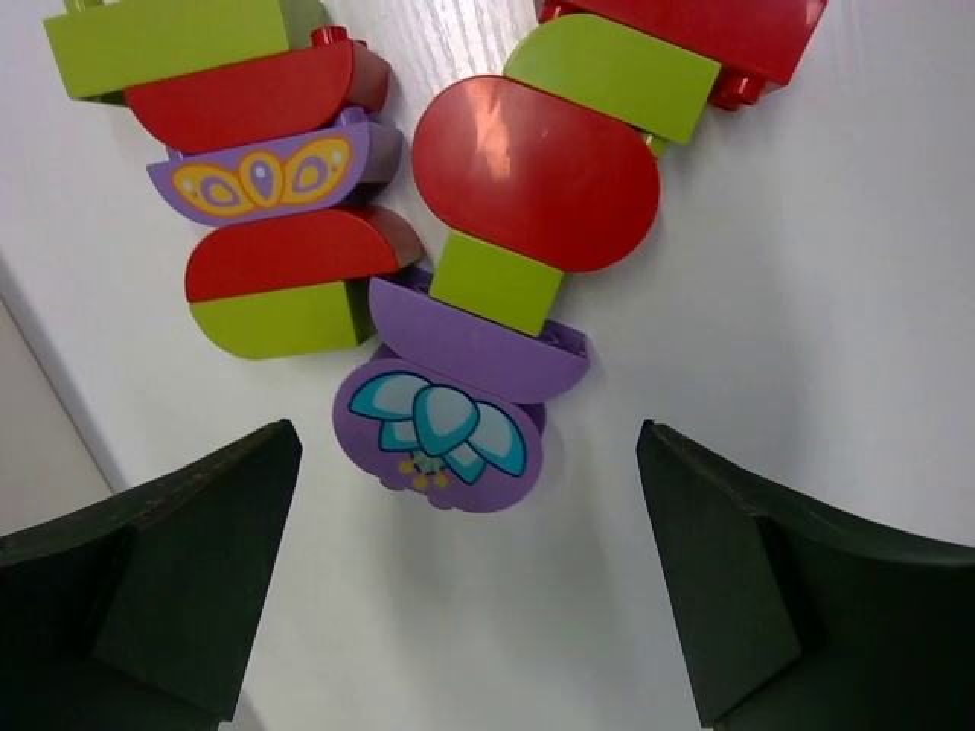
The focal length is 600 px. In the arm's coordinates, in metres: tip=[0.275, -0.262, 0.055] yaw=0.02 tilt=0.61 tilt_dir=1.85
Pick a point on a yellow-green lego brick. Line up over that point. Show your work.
Yellow-green lego brick: pixel (124, 44)
Where the gripper would land: (481, 412)
Error right in the picture: about -0.090 m
Error up in the picture: about 0.097 m
Picture right, in the arm's axes = (cos(yaw), sin(yaw)) = (cos(0.02), sin(0.02)) = (1.000, 0.020)
Picture up, in the arm's axes = (-sin(yaw), cos(yaw)) = (-0.020, 1.000)
Move = error right * picture right + error up * picture up = -0.090 * (1.000, 0.020) + 0.097 * (-0.020, 1.000) = (-0.092, 0.095) m
New position = tip + move = (0.275, -0.262) + (-0.092, 0.095) = (0.183, -0.167) m
Length of the move = sqrt((-0.092)^2 + 0.095^2) = 0.132 m
Lined up before moving (within 0.02 m)? 0.132 >= 0.02, so no
